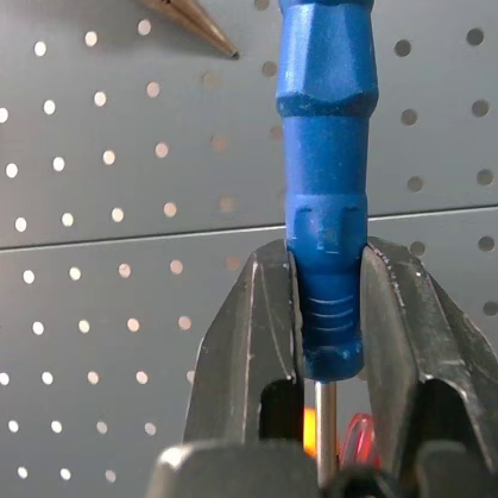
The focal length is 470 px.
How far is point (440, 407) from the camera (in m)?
0.06
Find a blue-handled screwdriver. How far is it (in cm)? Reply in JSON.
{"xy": [327, 90], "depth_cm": 8.6}
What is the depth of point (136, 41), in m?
0.18
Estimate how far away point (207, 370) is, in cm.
6.9
